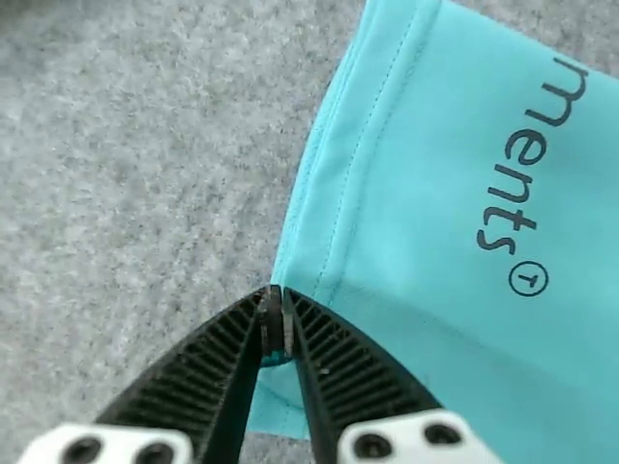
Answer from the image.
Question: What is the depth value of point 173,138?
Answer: 15.1 cm.

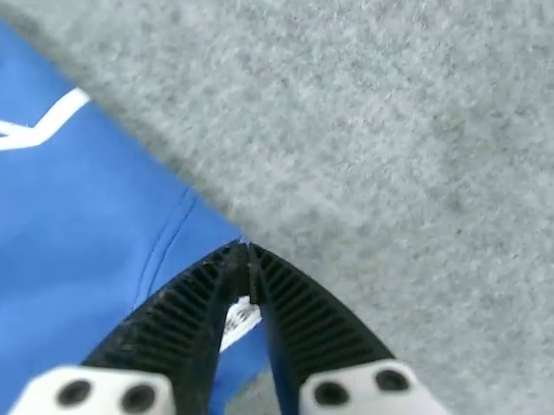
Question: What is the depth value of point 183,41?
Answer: 13.8 cm.

